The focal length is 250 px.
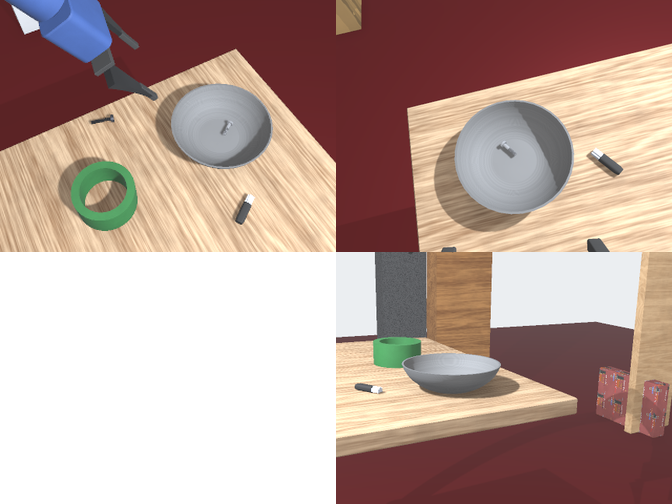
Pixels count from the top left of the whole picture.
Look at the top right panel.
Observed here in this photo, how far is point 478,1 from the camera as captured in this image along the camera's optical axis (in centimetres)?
159.4

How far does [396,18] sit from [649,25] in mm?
1487

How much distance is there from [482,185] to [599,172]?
186mm

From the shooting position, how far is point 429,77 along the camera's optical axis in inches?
54.10

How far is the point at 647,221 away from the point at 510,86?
1.017 feet

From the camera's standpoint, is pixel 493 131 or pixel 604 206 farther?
pixel 493 131

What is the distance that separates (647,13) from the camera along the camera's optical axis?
145.2 centimetres

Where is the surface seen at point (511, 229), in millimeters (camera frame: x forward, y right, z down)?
(377, 11, 154)

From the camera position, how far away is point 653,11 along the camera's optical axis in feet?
4.771

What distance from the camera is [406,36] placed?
59.51 inches

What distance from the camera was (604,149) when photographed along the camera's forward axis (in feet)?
1.373

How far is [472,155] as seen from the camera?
1.349 feet

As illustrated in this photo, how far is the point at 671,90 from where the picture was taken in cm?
45.4

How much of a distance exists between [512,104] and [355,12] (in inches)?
62.09

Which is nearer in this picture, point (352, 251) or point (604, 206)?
point (604, 206)

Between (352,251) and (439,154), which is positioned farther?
(352,251)

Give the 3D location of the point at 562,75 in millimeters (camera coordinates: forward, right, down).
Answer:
(484, 110, -95)
